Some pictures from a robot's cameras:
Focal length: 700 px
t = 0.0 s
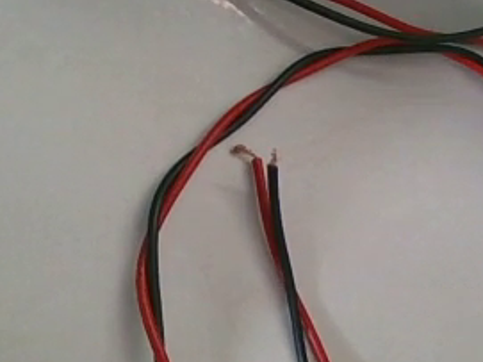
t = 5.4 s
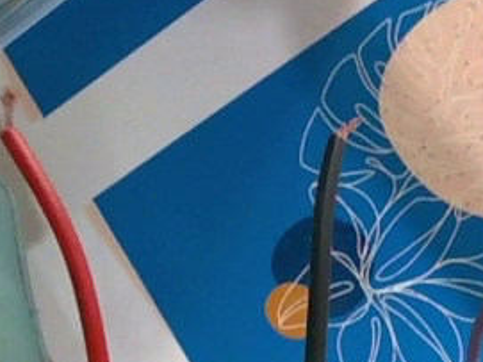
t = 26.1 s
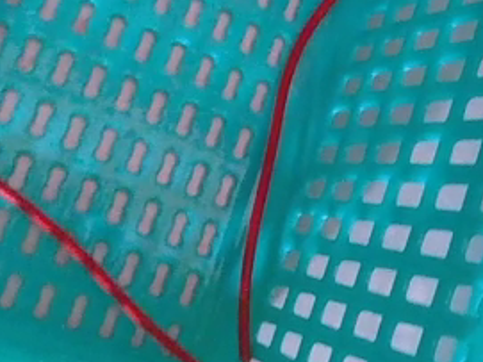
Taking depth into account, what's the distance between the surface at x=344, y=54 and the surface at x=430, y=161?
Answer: 64 millimeters
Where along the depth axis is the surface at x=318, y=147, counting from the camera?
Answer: 203 millimeters
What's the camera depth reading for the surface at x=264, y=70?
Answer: 213 millimeters
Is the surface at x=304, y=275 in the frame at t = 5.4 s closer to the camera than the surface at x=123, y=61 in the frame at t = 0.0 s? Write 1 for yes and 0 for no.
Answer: 0
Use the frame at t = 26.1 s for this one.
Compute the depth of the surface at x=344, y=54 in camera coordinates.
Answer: 210 millimeters
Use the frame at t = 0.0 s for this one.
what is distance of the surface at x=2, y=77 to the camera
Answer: 196 millimeters
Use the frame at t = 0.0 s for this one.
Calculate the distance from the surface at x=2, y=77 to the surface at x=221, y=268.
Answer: 81 millimeters
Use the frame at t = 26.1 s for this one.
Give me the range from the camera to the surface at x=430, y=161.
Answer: 156 millimeters
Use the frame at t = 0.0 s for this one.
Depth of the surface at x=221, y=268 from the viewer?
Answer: 217 millimeters
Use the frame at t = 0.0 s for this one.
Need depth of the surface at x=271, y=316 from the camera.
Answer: 222 millimeters
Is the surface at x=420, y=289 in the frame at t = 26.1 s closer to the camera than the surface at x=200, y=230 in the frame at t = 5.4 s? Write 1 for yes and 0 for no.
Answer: 1
